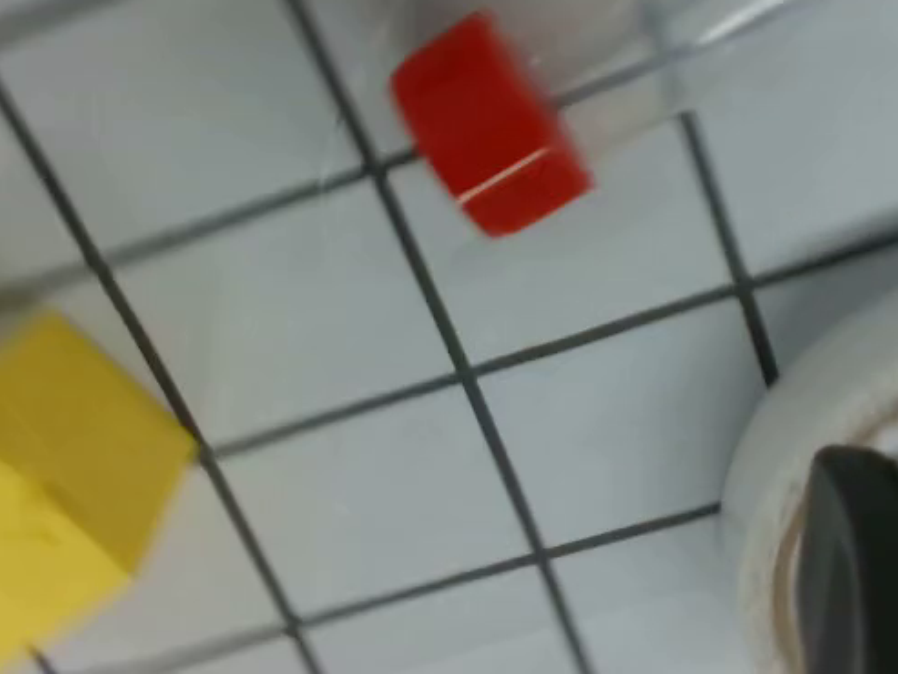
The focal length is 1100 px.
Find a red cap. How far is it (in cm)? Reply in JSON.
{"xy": [489, 124], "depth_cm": 15.4}
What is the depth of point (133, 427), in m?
0.191
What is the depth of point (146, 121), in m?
0.185
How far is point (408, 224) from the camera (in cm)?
19.1
